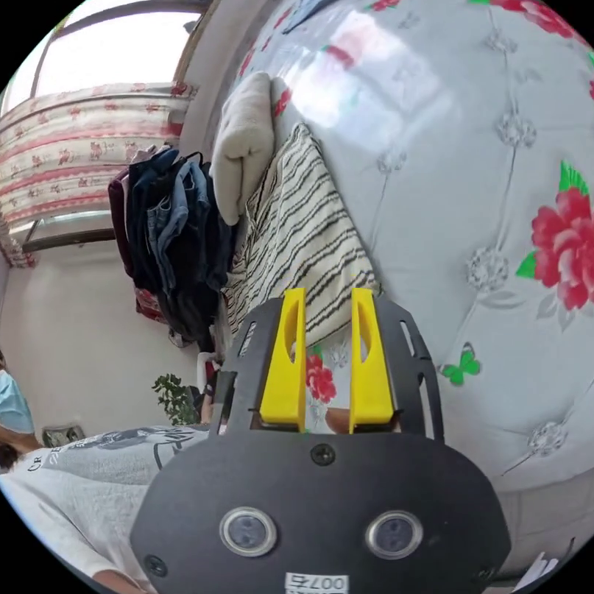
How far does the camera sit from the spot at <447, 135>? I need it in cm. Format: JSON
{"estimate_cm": 12.4}
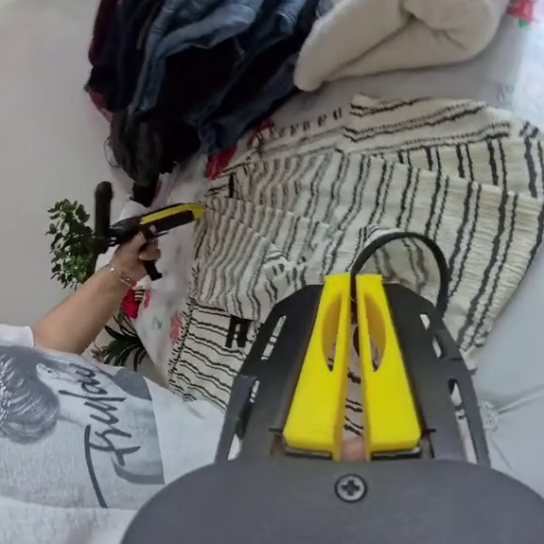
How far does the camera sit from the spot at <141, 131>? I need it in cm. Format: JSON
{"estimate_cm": 70.7}
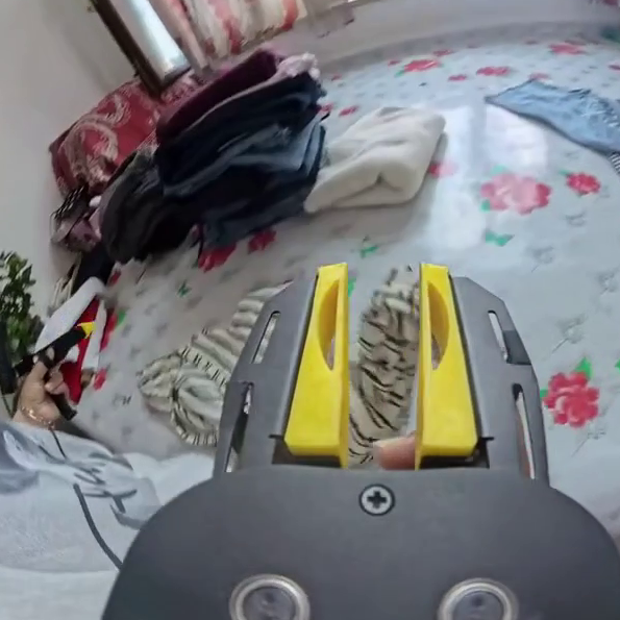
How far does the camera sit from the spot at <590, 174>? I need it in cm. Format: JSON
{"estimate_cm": 42.5}
